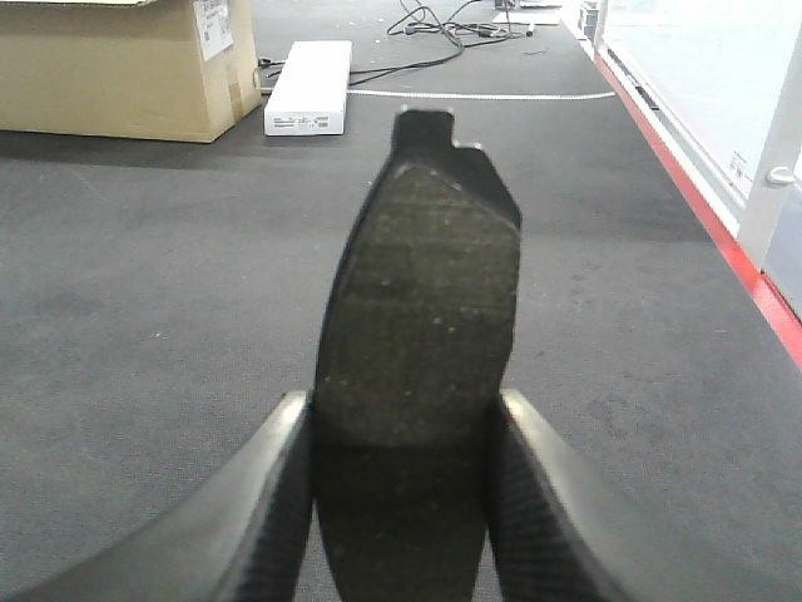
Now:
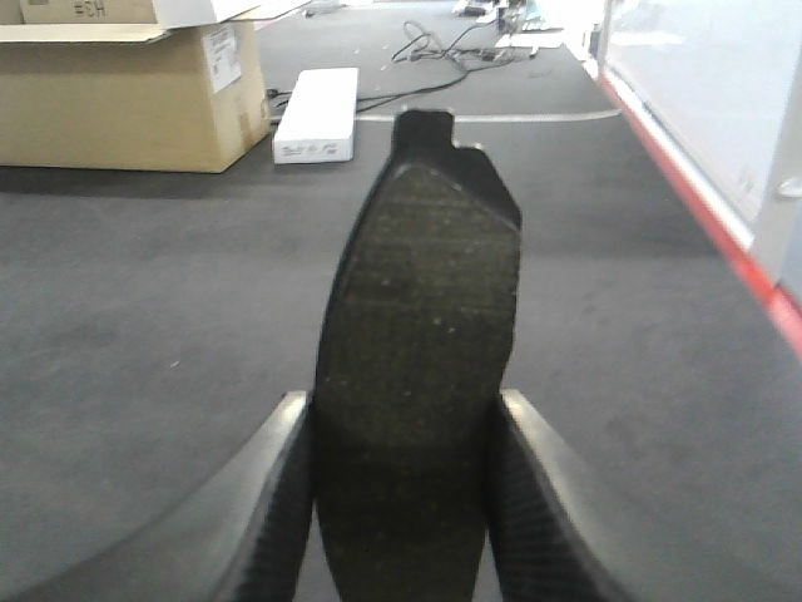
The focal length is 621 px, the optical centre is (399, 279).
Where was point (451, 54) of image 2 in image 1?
[448, 28]
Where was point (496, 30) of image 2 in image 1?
[494, 6]
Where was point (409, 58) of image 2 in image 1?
[404, 31]
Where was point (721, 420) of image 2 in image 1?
[700, 403]
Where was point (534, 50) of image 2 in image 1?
[531, 27]
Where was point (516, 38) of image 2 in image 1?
[514, 14]
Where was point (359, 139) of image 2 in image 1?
[351, 113]
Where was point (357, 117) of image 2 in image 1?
[350, 90]
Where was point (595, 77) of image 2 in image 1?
[592, 56]
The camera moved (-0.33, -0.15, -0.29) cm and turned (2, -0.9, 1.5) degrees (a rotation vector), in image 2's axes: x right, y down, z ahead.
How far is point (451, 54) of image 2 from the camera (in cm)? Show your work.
Same point in image 1: (448, 28)
Lens distortion: small
Without the rotation = (448, 28) rotated by (-2, 0.9, -1.5) degrees = (451, 51)
Disparity in y = 51 - 54 = -3 px, too small to triangulate
Depth by eye ~ 192.5 cm
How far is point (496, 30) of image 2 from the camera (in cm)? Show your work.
Same point in image 1: (494, 6)
Lens distortion: small
Without the rotation = (494, 6) rotated by (-2, 0.9, -1.5) degrees = (496, 28)
Disparity in y = 28 - 30 = -2 px, too small to triangulate
Depth by eye ~ 234.5 cm
